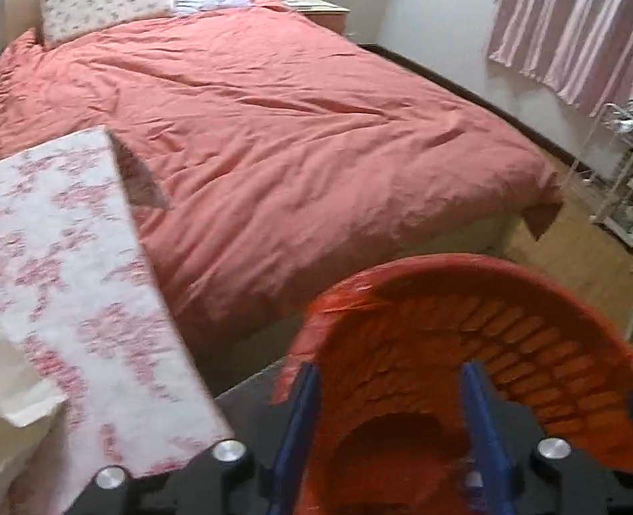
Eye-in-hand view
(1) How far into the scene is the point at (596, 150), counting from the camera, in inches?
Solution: Roughly 70.3 inches
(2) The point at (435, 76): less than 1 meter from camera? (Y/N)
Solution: N
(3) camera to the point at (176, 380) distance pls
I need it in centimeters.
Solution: Roughly 19.8 centimeters
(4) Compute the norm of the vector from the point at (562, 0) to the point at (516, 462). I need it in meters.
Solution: Roughly 2.465 meters
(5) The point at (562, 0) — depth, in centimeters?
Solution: Roughly 161.4 centimeters
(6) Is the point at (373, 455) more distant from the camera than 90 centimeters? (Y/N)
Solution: N
